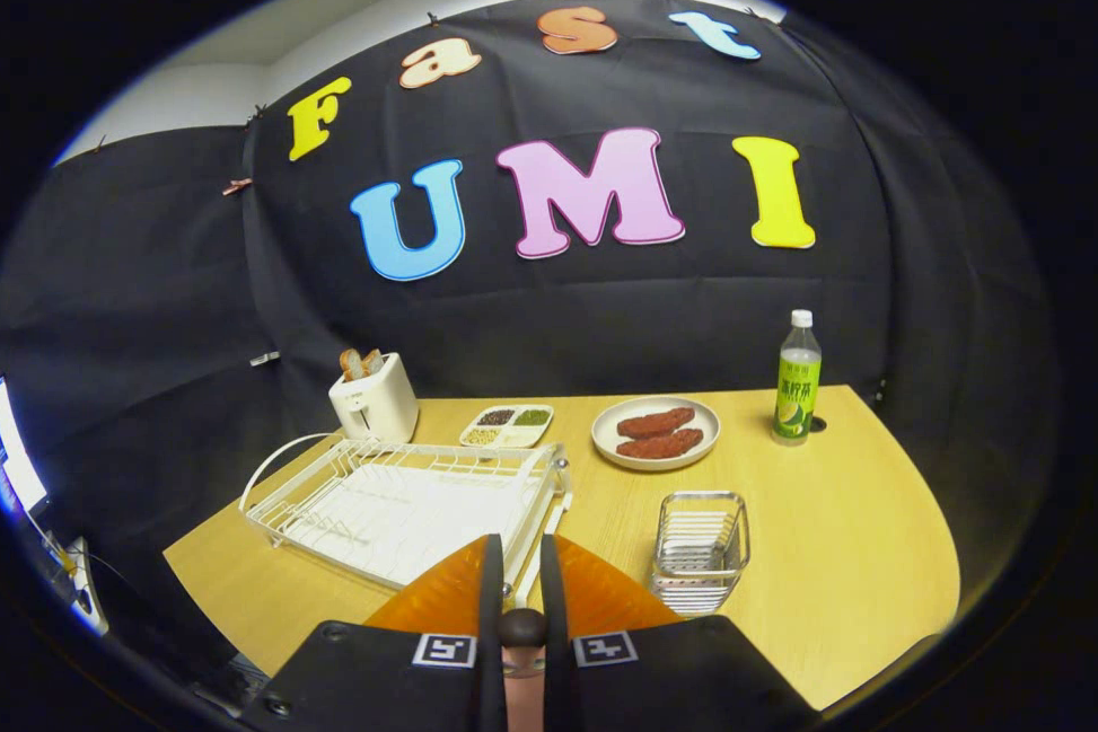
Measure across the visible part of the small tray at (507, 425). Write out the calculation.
Physical span ~ 15.0 cm
Edges: (467, 426), (549, 426)
Span in pixels = 549 - 467 = 82 px
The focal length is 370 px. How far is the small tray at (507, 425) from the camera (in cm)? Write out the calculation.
Depth = focal length * physical span / span in pixels = 370 * 15.0 / 82 = 67.7 cm
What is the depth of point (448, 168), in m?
0.646
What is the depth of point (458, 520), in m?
0.438
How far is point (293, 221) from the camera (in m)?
0.794
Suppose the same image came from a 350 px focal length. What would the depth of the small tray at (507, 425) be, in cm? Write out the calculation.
Depth = focal length * physical span / span in pixels = 350 * 15.0 / 82 = 64.0 cm
